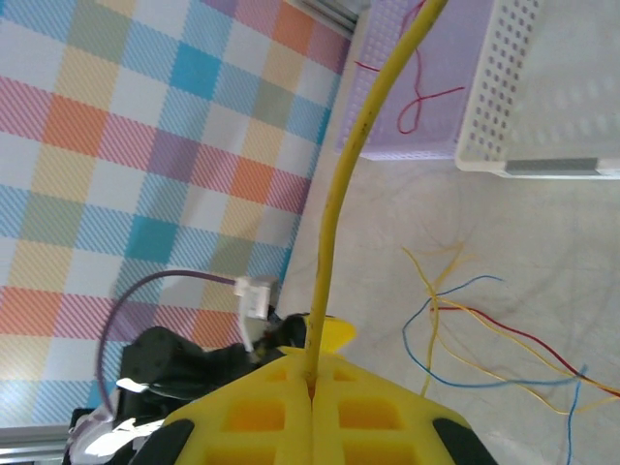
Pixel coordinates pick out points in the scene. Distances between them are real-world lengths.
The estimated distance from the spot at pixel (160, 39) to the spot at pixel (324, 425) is 0.82 m.
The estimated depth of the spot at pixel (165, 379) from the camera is 0.36 m.
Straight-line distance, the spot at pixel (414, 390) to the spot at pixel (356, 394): 0.49 m.
